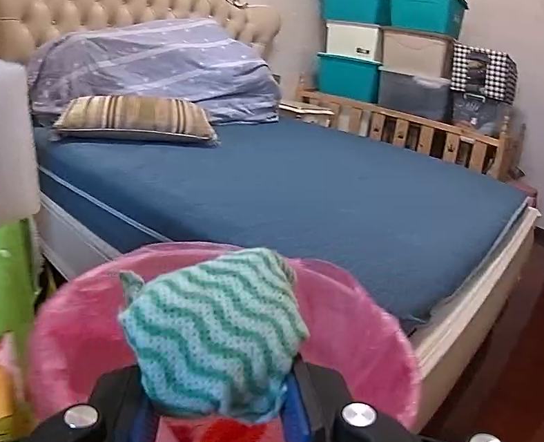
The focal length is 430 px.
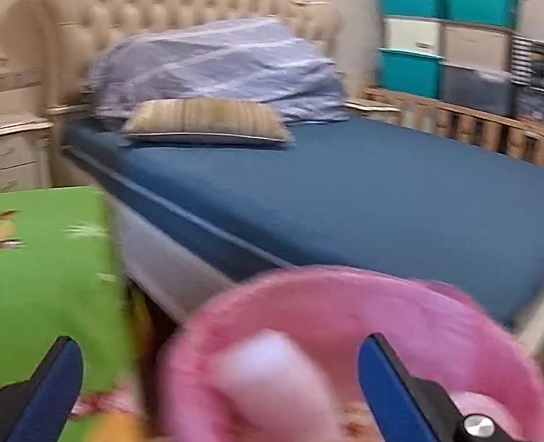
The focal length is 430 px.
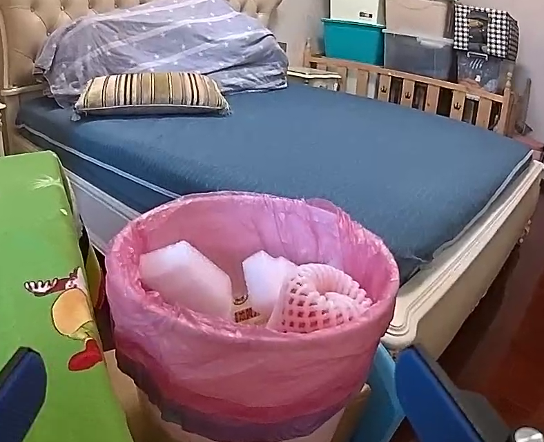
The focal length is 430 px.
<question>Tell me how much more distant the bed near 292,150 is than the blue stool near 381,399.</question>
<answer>About 0.66 m.</answer>
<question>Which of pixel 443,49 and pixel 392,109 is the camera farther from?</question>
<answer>Pixel 443,49.</answer>
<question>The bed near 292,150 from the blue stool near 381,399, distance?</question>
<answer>About 0.78 m.</answer>
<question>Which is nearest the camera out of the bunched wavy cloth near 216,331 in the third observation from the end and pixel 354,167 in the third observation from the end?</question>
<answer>The bunched wavy cloth near 216,331 in the third observation from the end.</answer>
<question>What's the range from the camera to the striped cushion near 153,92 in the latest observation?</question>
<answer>About 1.39 m.</answer>
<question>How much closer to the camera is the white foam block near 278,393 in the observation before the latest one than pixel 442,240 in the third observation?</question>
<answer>0.59 m.</answer>
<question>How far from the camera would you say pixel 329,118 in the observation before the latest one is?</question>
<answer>About 2.14 m.</answer>
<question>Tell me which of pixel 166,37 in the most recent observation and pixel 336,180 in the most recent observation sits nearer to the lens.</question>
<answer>Pixel 336,180 in the most recent observation.</answer>
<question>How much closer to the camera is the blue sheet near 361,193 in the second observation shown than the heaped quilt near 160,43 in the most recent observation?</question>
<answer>0.75 m.</answer>
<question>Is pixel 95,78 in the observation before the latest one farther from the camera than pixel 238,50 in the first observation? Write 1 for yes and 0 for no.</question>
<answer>0</answer>
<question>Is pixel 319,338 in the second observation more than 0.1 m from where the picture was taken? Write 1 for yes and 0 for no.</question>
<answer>1</answer>
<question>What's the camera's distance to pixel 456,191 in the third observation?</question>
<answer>About 0.99 m.</answer>
